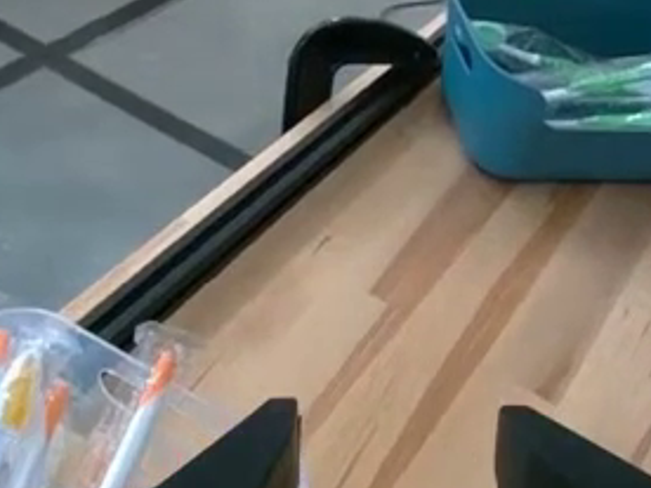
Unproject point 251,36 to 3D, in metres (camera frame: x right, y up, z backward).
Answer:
(-0.214, 0.592, -2.267)

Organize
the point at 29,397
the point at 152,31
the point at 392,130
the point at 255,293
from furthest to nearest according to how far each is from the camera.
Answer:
the point at 152,31
the point at 392,130
the point at 255,293
the point at 29,397

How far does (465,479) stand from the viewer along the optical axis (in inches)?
13.20

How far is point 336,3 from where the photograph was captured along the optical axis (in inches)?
96.77

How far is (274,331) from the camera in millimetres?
385

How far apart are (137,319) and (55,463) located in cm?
11.6

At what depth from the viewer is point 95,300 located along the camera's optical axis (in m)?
0.370

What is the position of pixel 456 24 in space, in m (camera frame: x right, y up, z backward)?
(0.082, 0.136, -0.490)

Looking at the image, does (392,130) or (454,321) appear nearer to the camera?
(454,321)

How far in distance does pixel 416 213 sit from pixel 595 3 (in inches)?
8.63

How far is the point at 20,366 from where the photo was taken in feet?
0.836

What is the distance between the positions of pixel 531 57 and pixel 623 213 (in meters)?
0.125

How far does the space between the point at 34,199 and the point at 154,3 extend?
0.908m

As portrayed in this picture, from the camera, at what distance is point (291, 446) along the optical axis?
0.089 metres

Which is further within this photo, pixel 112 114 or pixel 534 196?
pixel 112 114

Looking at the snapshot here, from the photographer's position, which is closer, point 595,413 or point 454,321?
point 595,413

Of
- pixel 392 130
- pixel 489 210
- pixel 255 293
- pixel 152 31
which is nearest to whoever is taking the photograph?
pixel 255 293

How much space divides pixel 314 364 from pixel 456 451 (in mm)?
80

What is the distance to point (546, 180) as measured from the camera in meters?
0.496

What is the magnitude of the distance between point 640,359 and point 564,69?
21.3cm

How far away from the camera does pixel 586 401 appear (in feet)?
1.225

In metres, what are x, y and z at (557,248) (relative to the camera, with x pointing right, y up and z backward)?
(0.137, -0.003, -0.452)

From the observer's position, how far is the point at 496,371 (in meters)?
0.382
